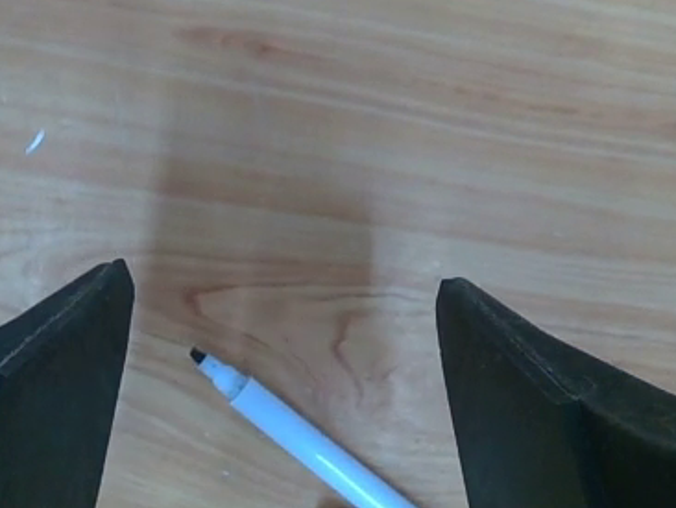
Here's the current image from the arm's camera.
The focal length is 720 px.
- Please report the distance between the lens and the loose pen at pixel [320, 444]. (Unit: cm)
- 19.5 cm
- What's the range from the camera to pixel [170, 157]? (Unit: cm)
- 18.4 cm
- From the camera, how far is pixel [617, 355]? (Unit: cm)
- 20.8 cm
